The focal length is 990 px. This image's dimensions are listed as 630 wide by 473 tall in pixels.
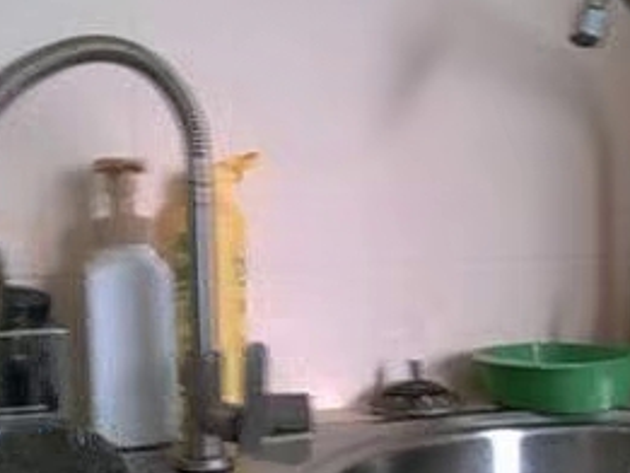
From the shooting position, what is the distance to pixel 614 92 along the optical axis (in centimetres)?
89.5

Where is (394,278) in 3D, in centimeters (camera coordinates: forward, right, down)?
(79.2, 6.4, 3.5)

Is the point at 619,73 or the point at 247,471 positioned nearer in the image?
the point at 247,471

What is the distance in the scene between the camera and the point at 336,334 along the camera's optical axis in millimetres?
767

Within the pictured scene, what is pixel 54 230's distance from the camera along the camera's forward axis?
2.184ft

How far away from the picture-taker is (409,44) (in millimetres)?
805

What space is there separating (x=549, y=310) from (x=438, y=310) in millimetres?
117

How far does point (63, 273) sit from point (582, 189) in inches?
18.29

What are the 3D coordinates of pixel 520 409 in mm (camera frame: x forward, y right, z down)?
(759, 161, 136)

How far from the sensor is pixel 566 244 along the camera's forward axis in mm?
870

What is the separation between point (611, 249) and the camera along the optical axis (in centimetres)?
89.4

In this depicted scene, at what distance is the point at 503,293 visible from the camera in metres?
0.840

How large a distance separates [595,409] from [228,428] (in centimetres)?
31.3

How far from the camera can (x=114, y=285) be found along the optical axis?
0.625 meters

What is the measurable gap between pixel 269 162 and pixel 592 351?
32.6cm

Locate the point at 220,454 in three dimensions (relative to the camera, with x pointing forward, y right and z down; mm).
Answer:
(594, -58, 135)

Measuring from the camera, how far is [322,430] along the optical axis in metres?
0.700

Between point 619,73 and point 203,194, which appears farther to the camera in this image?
point 619,73

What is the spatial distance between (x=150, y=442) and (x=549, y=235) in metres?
0.410

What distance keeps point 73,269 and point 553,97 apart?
1.453 ft
